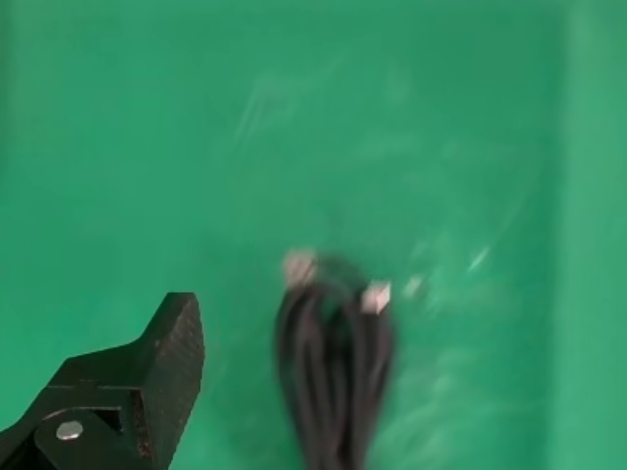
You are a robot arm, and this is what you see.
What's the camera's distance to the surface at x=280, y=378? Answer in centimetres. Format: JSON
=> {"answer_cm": 28.5}
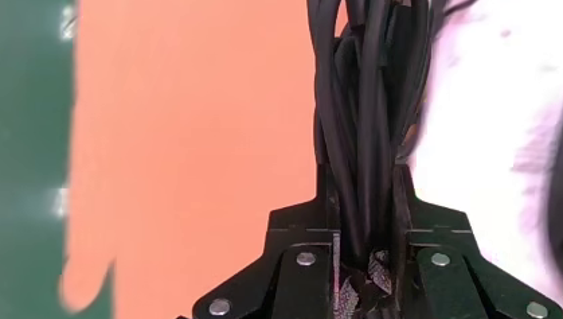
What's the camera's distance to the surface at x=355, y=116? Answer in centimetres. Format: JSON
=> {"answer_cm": 14.7}
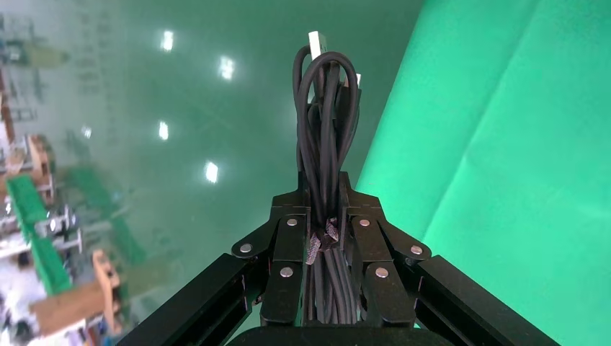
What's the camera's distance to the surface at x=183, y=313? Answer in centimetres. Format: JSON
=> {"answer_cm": 8.2}
